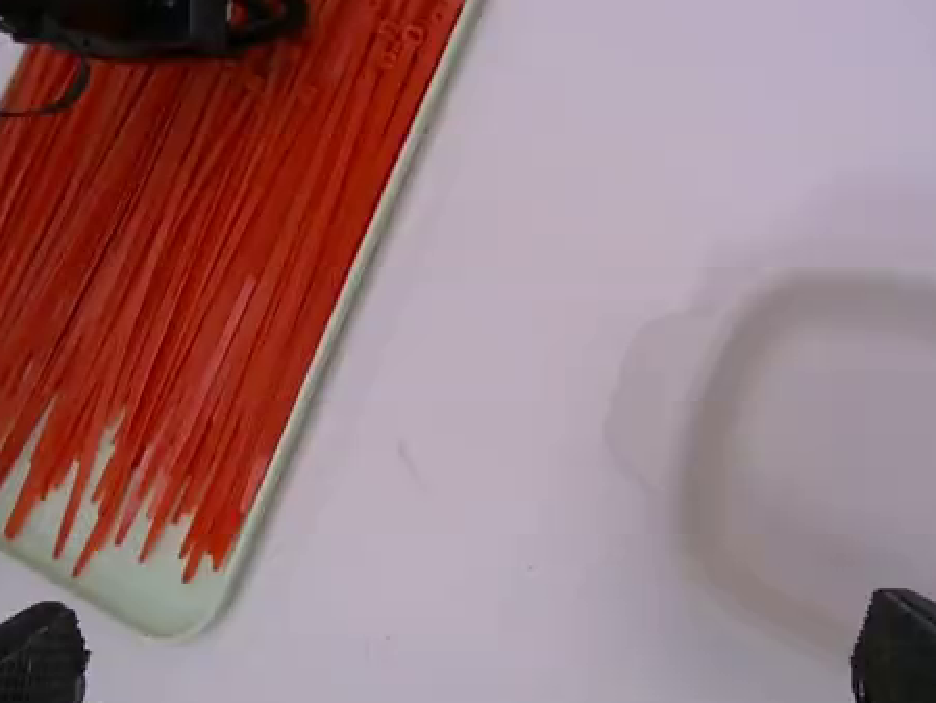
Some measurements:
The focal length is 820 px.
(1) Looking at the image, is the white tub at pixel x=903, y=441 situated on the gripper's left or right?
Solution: right
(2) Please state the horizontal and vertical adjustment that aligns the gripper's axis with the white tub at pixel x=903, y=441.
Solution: right: 0.163 m, down: 0.094 m
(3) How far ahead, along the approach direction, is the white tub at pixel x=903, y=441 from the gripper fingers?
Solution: 0.190 m
